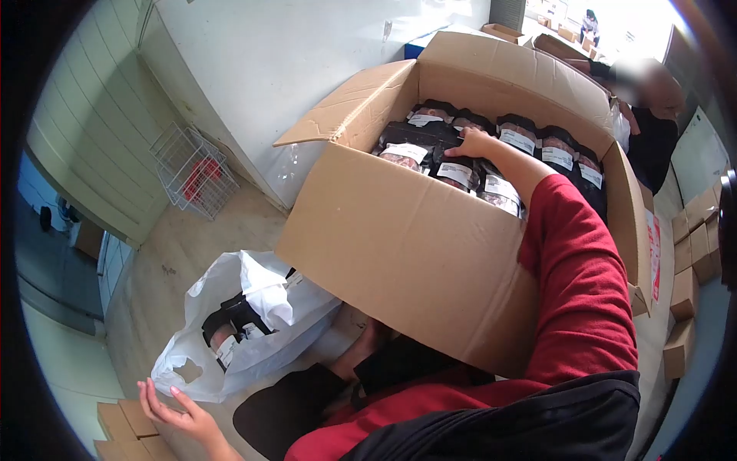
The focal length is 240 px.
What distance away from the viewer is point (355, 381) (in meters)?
0.52

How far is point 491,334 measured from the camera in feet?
0.85

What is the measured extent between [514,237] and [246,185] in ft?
3.19

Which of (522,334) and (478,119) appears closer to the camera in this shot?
(522,334)

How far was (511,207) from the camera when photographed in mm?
390

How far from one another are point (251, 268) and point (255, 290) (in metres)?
0.04

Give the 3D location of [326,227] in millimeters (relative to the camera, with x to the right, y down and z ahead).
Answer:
(-75, -7, 342)

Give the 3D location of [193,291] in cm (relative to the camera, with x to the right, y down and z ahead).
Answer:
(-34.2, 11.2, 33.3)

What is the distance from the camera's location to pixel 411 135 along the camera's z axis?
1.734ft

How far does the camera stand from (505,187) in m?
0.41

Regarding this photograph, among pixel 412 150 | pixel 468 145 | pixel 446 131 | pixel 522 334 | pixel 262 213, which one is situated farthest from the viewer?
pixel 262 213

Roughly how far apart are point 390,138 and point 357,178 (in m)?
0.24

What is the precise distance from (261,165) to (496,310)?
618mm

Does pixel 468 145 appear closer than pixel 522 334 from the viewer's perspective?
No

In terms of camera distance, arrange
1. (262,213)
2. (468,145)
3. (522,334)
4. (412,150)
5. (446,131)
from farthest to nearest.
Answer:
(262,213)
(446,131)
(412,150)
(468,145)
(522,334)

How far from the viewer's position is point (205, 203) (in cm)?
85.0

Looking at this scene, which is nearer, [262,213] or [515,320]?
[515,320]

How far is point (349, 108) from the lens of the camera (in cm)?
42.8

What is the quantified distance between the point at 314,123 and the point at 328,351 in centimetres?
57.5

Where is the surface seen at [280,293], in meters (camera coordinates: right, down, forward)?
(-0.138, 0.089, 0.312)

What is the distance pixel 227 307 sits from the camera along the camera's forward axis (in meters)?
0.54

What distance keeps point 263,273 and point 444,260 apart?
0.25 m

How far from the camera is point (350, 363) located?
1.797ft
